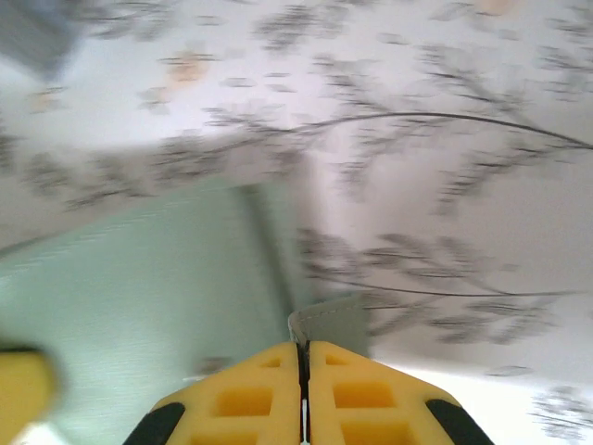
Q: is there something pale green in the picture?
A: yes, there's a pale green item lying on the left side.
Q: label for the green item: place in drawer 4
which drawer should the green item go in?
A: drawer 4
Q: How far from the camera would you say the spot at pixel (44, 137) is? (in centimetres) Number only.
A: 13.9
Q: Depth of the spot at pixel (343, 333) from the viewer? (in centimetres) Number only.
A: 11.9
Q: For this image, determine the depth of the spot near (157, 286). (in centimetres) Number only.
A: 12.5
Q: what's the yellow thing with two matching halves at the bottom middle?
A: the gripper's jaws
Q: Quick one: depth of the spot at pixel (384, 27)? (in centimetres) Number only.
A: 11.0
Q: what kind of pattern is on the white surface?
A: leafy branches
